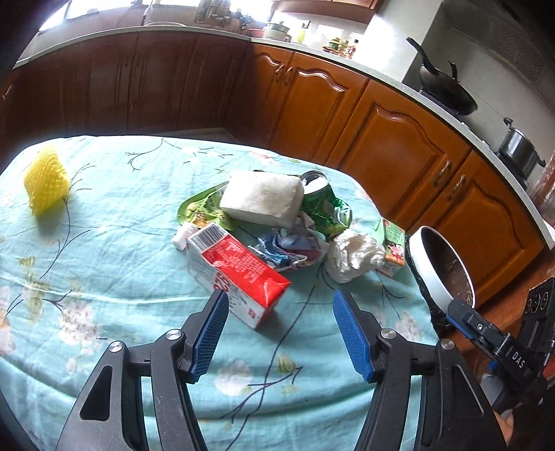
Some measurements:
[request] I'd like to know which is nearer the camera: the worktop at pixel (104, 250) or the green can at pixel (321, 203).
[reply] The worktop.
[request] Give me the range from the camera to the red carton at pixel (243, 274). Answer in mm.
[reply] 172 millimeters.
[request] What's the distance from my viewpoint to the spot at (130, 244), in mm?
[reply] 193 millimeters.
[request] Please tell me the depth of the spot at (363, 381) as seen from the camera. Answer in mm.
[reply] 170 millimeters.
[request] In this picture, how far from the camera is the spot at (107, 320), in mm?
[reply] 128 millimeters.
